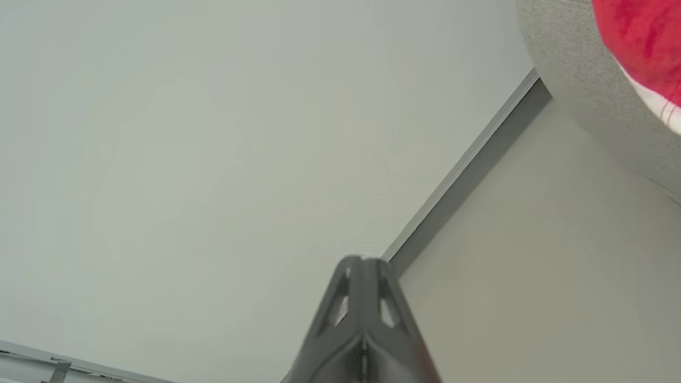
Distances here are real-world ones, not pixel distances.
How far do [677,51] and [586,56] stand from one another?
0.291 feet

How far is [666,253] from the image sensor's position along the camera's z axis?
46.6 centimetres

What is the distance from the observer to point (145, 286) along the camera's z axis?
0.737 metres

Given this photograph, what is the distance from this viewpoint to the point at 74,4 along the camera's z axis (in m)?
0.530

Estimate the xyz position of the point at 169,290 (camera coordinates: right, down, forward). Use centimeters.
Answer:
(-29.5, 17.3, 74.9)

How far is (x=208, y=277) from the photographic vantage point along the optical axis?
0.751 m

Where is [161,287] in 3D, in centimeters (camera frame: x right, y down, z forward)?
(-30.6, 16.5, 74.3)

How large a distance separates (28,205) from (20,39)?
0.233 m

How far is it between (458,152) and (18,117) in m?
0.629

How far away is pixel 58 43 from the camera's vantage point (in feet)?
1.785

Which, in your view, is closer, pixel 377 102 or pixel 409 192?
pixel 377 102

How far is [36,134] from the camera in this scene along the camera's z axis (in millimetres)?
587

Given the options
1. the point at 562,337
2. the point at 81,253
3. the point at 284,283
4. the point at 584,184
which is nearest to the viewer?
the point at 562,337

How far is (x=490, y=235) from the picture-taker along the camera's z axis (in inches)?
27.74

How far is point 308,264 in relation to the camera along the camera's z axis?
0.775 m

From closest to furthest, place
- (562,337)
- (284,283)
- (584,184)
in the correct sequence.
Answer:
(562,337)
(584,184)
(284,283)

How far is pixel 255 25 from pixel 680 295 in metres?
0.581

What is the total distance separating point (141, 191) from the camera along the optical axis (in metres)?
0.655

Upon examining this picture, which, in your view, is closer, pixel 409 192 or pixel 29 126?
pixel 29 126

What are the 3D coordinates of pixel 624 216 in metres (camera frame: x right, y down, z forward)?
(0.351, 0.031, 0.527)

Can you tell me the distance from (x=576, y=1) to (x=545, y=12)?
1.58 inches

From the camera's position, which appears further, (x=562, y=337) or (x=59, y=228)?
(x=59, y=228)

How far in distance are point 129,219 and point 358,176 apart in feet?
1.187
